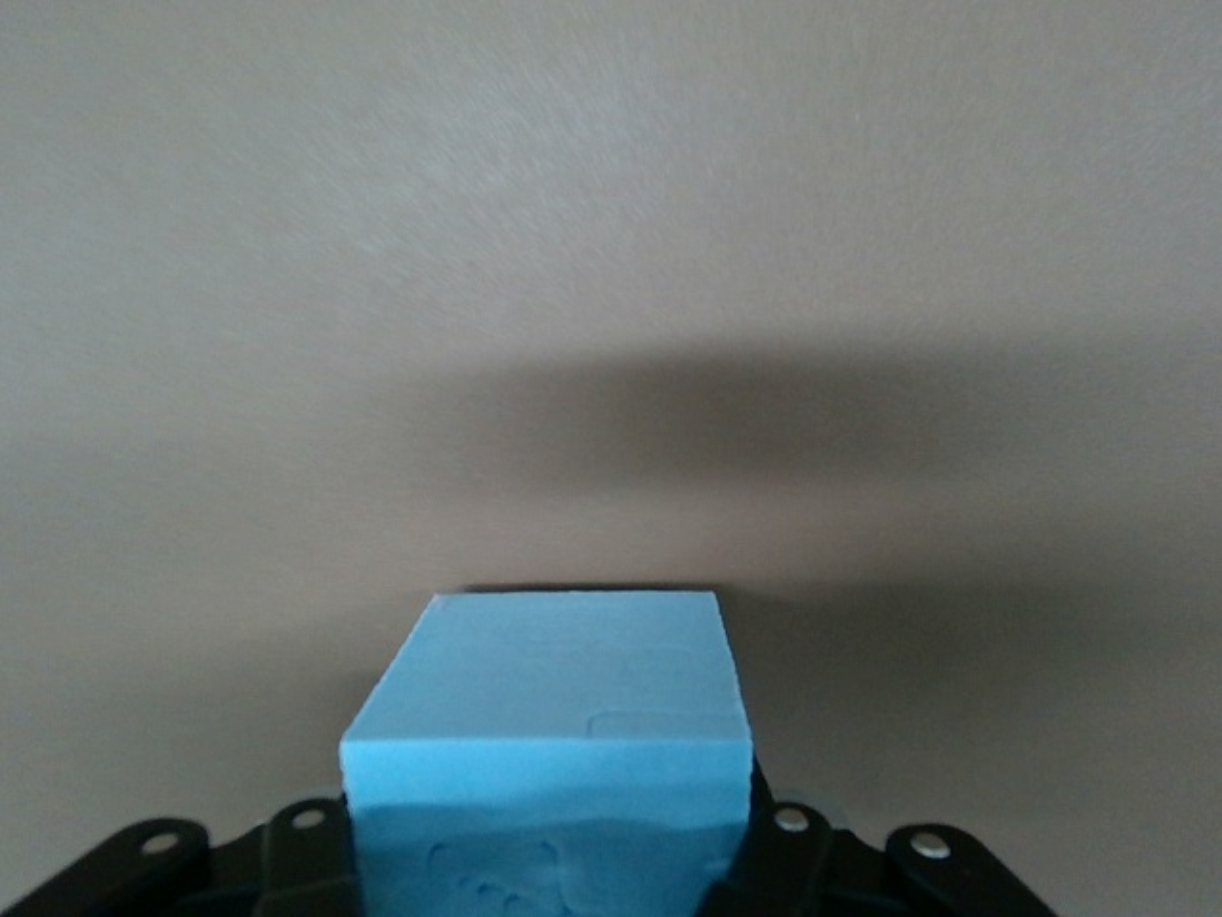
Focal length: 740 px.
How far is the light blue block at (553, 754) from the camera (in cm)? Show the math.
Physical size ≈ 5.9 cm
Edges: (340, 754), (751, 754)
Apparent size = 751 - 340 = 411 px
Distance from the camera = focal length * physical size / apparent size = 740 * 5.9 / 411 = 10.6 cm
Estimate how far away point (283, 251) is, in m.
0.157
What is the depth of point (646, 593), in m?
0.164
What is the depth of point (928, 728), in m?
0.175
